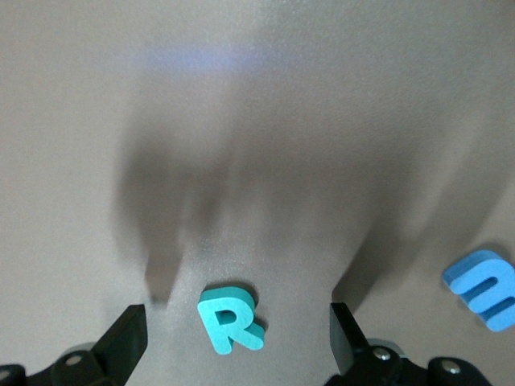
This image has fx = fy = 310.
Q1. Is the small blue foam letter located at <226, 309> less than 40 mm from the gripper's fingertips?
A1. yes

